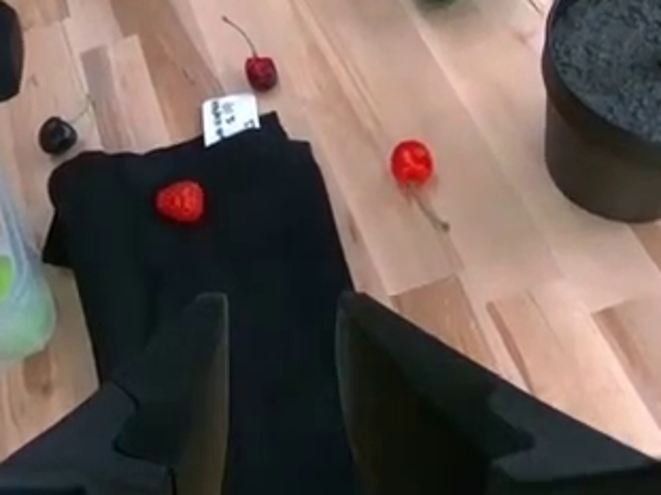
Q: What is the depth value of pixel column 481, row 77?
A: 0.445 metres.
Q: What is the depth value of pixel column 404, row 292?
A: 0.385 metres.
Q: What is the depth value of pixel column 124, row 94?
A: 0.452 metres.
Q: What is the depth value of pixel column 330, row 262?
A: 0.386 metres.
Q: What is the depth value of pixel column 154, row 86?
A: 0.455 metres.
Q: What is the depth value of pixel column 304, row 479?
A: 0.330 metres.
